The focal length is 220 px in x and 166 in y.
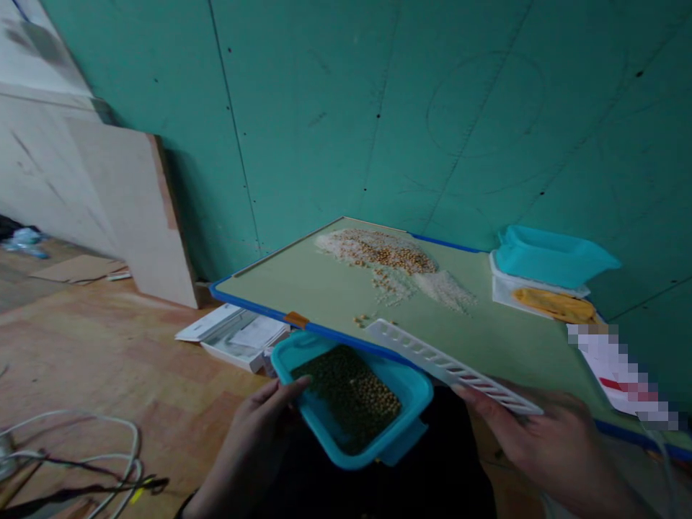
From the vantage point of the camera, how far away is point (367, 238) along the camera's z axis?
0.546 meters

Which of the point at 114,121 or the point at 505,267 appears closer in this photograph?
the point at 505,267

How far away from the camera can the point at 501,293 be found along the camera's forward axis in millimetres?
406

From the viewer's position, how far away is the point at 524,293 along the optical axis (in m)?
0.394

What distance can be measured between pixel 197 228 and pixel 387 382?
1.140 meters

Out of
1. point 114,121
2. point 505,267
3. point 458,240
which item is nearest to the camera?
point 505,267

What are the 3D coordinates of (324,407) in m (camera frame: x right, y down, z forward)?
(-0.027, 0.275, 0.328)

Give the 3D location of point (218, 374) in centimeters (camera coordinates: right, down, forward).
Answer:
(-50.9, 62.1, 101.7)

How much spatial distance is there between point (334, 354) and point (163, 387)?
3.102 feet

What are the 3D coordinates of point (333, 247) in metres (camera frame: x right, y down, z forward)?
(-0.024, -0.037, 0.509)

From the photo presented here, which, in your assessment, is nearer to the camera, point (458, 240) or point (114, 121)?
point (458, 240)

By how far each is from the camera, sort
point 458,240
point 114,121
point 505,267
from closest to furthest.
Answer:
point 505,267 → point 458,240 → point 114,121

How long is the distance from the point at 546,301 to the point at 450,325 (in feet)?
0.752

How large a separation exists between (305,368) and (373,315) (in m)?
0.168

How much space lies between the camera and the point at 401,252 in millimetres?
493

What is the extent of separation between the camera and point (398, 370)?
323mm

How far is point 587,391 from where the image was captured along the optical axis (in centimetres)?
24.2

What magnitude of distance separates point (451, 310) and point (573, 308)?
0.259 metres

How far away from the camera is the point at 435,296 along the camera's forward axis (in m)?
0.387

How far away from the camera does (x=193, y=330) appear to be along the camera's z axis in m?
1.098

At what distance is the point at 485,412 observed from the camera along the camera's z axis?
17.4 centimetres

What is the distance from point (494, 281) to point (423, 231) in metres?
0.256
